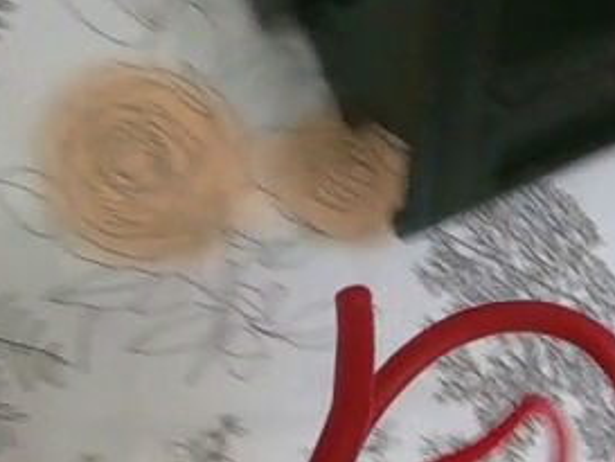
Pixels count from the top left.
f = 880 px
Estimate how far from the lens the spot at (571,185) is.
roughly 19.9 cm

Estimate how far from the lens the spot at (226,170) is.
roughly 17.4 cm

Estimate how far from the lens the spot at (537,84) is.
roughly 14.6 cm

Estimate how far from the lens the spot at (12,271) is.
roughly 15.8 cm

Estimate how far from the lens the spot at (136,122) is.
roughly 17.0 cm

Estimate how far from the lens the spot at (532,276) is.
roughly 19.2 cm

